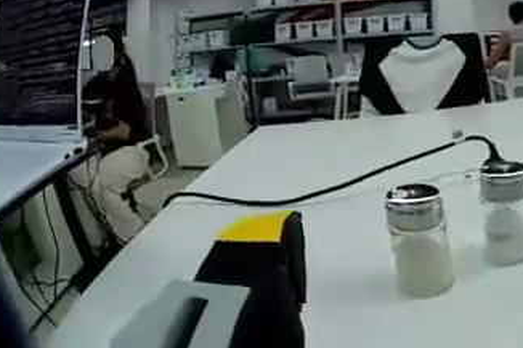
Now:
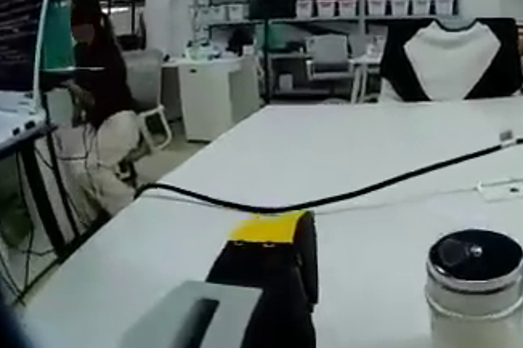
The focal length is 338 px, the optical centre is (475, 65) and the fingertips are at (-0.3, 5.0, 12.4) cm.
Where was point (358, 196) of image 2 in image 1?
[347, 187]
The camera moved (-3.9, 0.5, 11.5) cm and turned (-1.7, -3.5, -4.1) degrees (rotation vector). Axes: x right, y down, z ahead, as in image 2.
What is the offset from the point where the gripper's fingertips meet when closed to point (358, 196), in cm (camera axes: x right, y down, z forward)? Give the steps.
In image 1: (347, 187)
Lens distortion: significant, but it mostly cancels in the depth
Without the rotation = (347, 187) rotated by (1.7, 3.5, 4.1) degrees = (363, 165)
Disparity in y = 165 - 196 = -31 px
Pixels from centre = 165 - 65 = 100 px
Depth = (focal length · move down - pixels from centre · move ahead) / disparity = (338 · 0.5 - 100 · 11.5) / (-31) = (169 - 1150) / (-31) = -981 / (-31) = 31.6 cm
Right of the camera ≈ -12.2 cm
Down from the camera ≈ 13.5 cm
From the fingertips = (right, down, depth) - fingertips = (-12.2, 13.5, 31.6) - (-0.3, 5.0, 12.4) = (-11.9, 8.5, 19.2) cm
Is that point where the fingertips would close? no
